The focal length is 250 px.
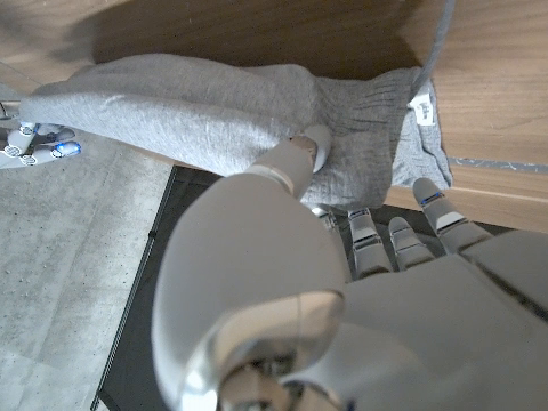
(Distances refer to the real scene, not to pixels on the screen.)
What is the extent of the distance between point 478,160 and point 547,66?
0.499ft

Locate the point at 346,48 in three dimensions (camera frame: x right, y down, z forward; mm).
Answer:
(64, -125, 220)

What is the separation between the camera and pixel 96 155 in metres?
1.00

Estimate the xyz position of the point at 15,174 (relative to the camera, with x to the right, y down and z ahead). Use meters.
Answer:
(-0.758, -0.083, 0.843)

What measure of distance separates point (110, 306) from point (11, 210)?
0.46 metres

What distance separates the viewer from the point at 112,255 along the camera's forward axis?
1.08 meters

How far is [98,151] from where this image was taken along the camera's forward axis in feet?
3.29

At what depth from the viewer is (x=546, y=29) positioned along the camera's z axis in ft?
0.48

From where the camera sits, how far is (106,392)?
99.4 cm

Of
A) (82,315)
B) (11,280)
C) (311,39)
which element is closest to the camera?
(311,39)

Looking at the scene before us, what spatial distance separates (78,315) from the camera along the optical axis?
103.0 cm

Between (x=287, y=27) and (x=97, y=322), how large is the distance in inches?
49.45

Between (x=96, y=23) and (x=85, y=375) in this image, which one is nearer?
(x=96, y=23)

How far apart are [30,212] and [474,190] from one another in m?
1.19

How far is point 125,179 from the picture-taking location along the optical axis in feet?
3.51

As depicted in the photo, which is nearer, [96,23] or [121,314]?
[96,23]

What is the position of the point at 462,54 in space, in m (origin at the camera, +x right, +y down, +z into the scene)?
(0.145, -0.106, 0.184)

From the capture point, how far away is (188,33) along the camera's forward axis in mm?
280

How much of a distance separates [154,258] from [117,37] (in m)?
0.83

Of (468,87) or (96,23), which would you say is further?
(96,23)

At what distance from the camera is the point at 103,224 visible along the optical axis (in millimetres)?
1041

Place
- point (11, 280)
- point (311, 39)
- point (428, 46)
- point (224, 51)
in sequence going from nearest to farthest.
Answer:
1. point (428, 46)
2. point (311, 39)
3. point (224, 51)
4. point (11, 280)

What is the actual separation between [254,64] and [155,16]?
0.332ft
